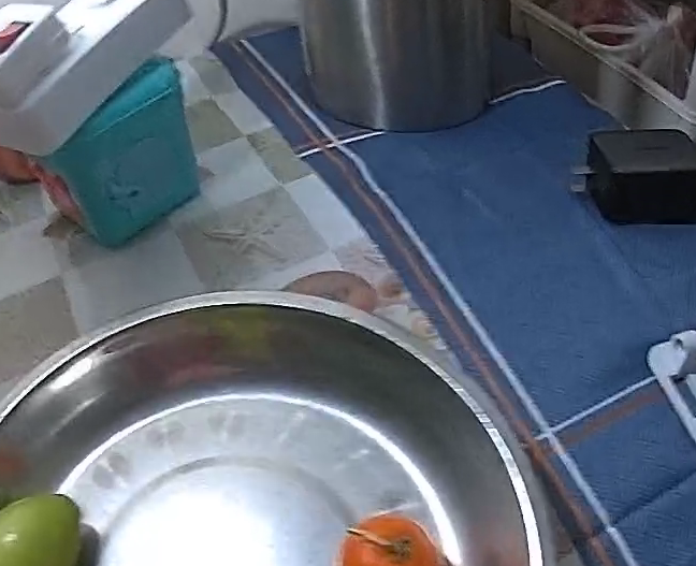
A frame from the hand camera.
Is the surface at (230,237) farther from the camera than the surface at (14,64)? Answer in JSON.
=> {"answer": true}
please estimate depth for the surface at (411,525)
Use inches. Answer in JSON.
=> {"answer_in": 8.5}
Which has the larger depth value, the surface at (93,295) or the surface at (318,523)? Answer in JSON.
=> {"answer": "surface at (93,295)"}
Which object has the greater depth, the surface at (321,361) or the surface at (450,232)? Answer in JSON.
=> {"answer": "surface at (450,232)"}
In three-dimensional space, how far apart are the surface at (93,295) and the surface at (411,525)? Use inches. Answer in JSON.
=> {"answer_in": 8.2}
Report the point-to-point distance between the surface at (230,237) and the surface at (450,232). Use inches. Answer in JSON.
=> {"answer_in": 4.6}
Let me check the distance from the surface at (14,64) to the surface at (321,361). Use inches. Answer in JSON.
=> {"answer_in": 7.3}
